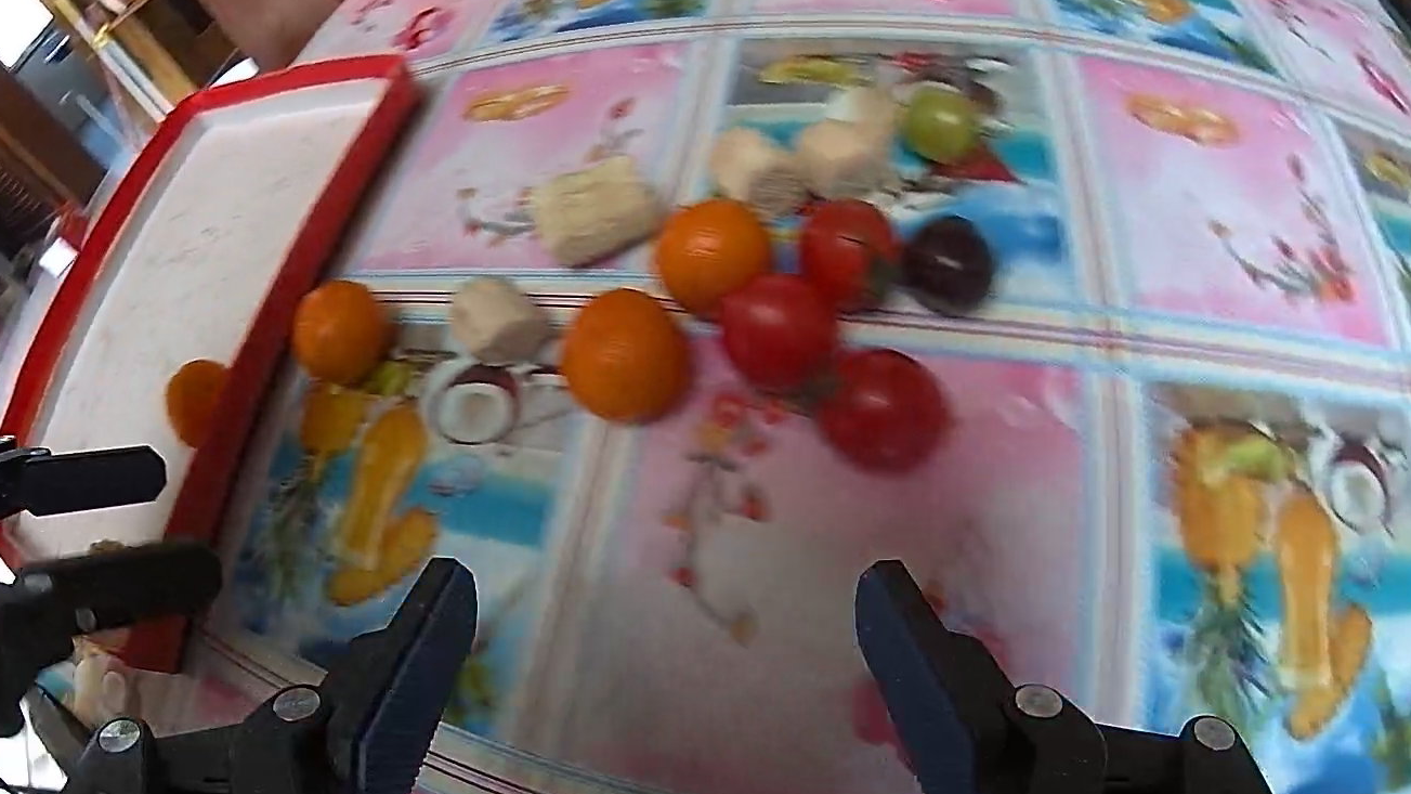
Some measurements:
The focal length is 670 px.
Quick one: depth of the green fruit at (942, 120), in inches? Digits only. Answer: 7.4
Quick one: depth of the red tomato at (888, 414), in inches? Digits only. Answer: 5.8
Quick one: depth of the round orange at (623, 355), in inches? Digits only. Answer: 6.7
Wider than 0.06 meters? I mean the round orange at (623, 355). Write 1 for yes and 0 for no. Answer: 0
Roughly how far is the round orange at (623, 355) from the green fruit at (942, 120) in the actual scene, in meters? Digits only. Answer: 0.129
